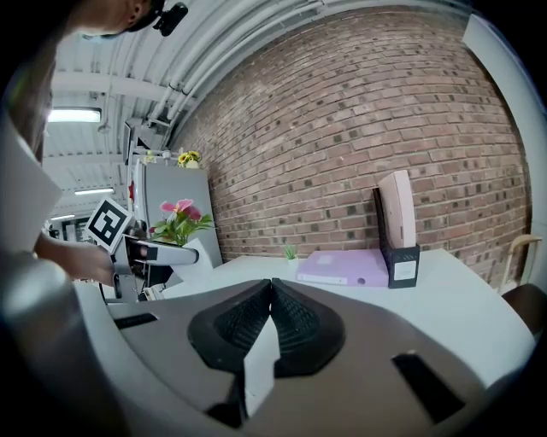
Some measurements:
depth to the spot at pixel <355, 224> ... 555 mm
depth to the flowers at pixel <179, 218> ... 203 mm
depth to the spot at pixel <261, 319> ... 93 mm
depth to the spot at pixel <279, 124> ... 685 mm
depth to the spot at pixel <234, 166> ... 920 mm
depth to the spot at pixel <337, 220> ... 599 mm
